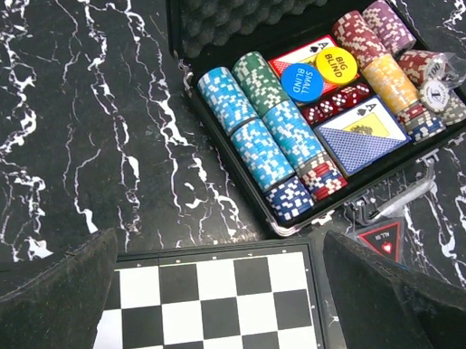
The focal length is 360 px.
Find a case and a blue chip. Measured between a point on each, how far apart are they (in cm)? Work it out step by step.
Case: pixel (223, 17), depth ≈ 35.8 cm
Blue chip: pixel (301, 80), depth ≈ 40.2 cm
Gap across the image ≈ 10.2 cm
Depth gap = 40.2 - 35.8 = 4.4 cm
Total distance = √(gap across the image² + depth gap²) = √(10.2² + 4.4²) = 11.1 cm
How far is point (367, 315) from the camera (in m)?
0.104
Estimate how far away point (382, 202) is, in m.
0.408
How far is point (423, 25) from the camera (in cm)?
49.4
